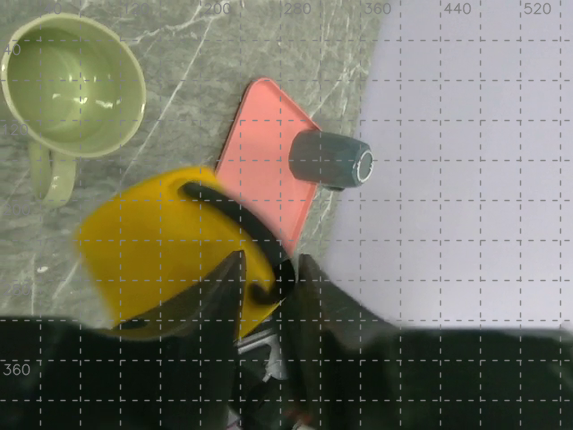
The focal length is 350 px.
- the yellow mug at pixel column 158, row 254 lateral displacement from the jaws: 2.0 inches left
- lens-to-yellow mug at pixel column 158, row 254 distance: 6.0 inches
